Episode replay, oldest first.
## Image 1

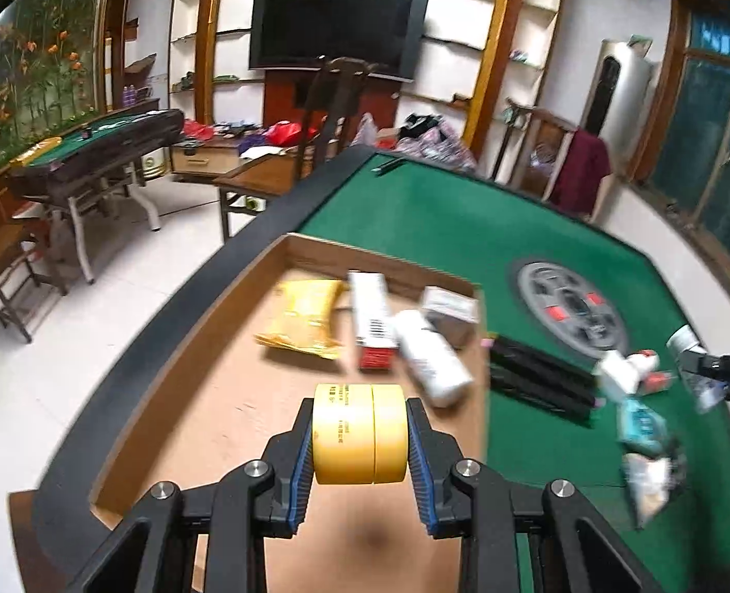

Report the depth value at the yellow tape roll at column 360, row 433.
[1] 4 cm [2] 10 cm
[2] 10 cm
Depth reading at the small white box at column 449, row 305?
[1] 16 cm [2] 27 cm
[2] 27 cm
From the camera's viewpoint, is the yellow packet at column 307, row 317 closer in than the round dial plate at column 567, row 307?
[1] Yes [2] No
[1] Yes
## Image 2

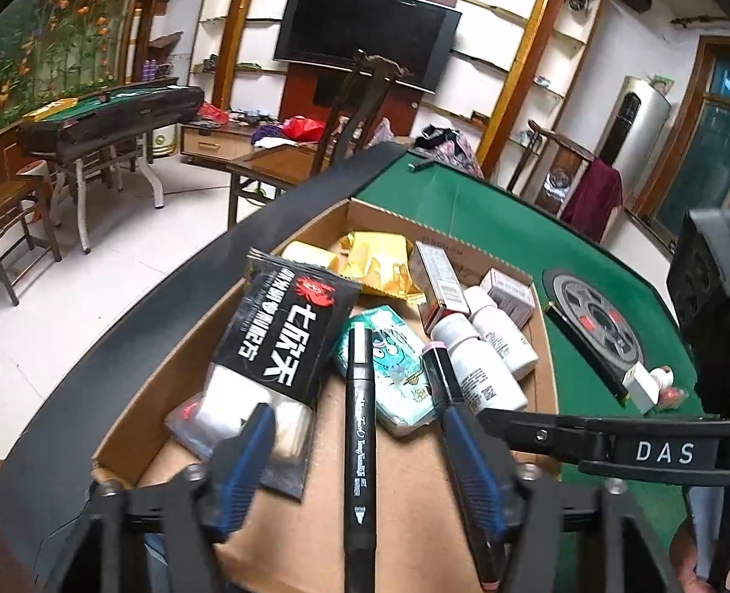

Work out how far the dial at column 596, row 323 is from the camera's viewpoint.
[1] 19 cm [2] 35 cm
[2] 35 cm
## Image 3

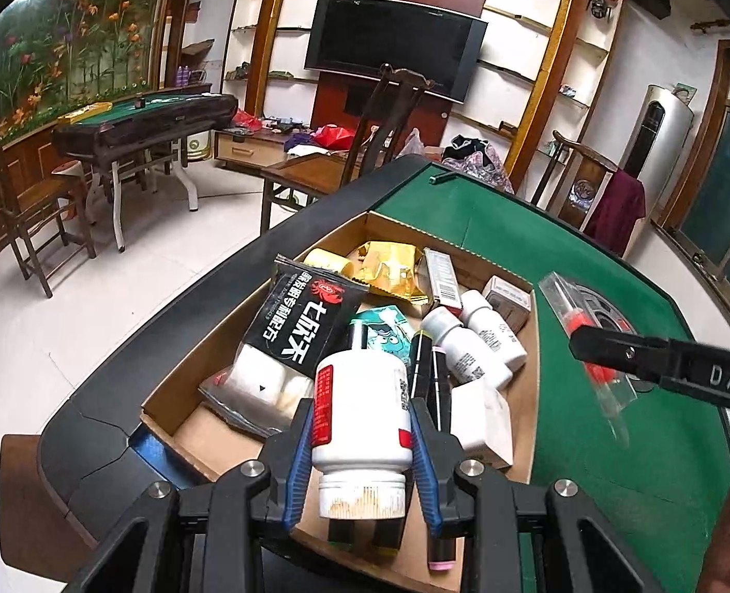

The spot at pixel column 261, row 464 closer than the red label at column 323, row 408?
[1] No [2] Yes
[2] Yes
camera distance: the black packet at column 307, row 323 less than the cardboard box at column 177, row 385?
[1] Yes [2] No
[2] No
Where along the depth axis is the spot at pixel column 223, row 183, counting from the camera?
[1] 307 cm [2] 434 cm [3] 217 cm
[3] 217 cm
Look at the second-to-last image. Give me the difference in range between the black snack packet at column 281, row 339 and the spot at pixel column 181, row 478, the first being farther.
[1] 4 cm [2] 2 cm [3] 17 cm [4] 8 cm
[4] 8 cm
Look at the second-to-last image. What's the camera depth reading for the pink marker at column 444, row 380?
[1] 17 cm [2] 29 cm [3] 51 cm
[1] 17 cm
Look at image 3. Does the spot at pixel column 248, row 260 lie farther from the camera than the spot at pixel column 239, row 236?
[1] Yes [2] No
[2] No
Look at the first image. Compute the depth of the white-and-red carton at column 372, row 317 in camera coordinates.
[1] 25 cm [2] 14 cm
[1] 25 cm
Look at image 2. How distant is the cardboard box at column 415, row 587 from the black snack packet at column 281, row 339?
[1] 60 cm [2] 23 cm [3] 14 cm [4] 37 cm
[3] 14 cm
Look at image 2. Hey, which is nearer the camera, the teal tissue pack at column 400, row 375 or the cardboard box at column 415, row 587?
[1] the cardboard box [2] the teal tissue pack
[1] the cardboard box
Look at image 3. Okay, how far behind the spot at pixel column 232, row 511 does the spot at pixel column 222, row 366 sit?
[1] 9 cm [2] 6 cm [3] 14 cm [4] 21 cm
[3] 14 cm
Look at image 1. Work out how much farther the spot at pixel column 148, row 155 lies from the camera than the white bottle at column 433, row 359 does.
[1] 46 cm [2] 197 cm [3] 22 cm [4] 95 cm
[2] 197 cm
